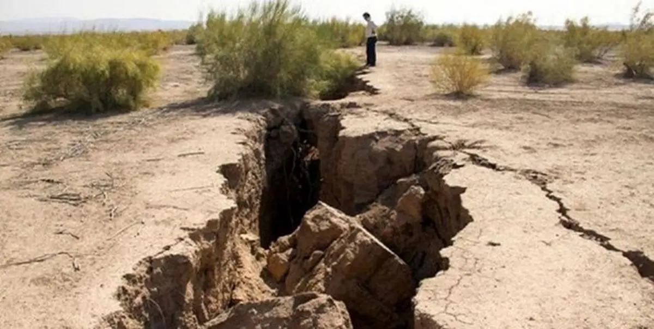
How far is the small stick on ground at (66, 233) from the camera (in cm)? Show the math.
Opposite edges: (54, 231), (80, 238)
Physical size ≈ 20.5 cm
Size in the image = √((80 - 54)² + (238 - 231)²) = 27 px
Focal length ≈ 710 px
Distance from the camera = focal length × physical size / size in the image = 710 × 20.5 / 27 = 539.1 cm
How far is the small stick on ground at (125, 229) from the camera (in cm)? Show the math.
Opposite edges: (107, 239), (143, 221)
Physical size ≈ 31.1 cm
Size in the image = √((143 - 107)² + (239 - 221)²) = 40 px
Distance from the camera = focal length × physical size / size in the image = 710 × 31.1 / 40 = 552.0 cm
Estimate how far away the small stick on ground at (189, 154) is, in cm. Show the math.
Opposite edges: (177, 156), (204, 151)
Physical size ≈ 30.6 cm
Size in the image = √((204 - 177)² + (156 - 151)²) = 27 px
Distance from the camera = focal length × physical size / size in the image = 710 × 30.6 / 27 = 804.7 cm
